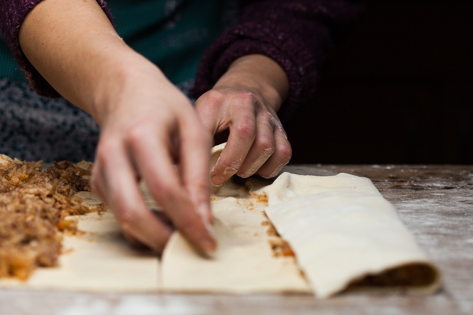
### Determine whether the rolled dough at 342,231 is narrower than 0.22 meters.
Yes

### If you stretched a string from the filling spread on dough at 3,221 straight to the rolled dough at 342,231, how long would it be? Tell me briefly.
Around 0.315 meters, point to point.

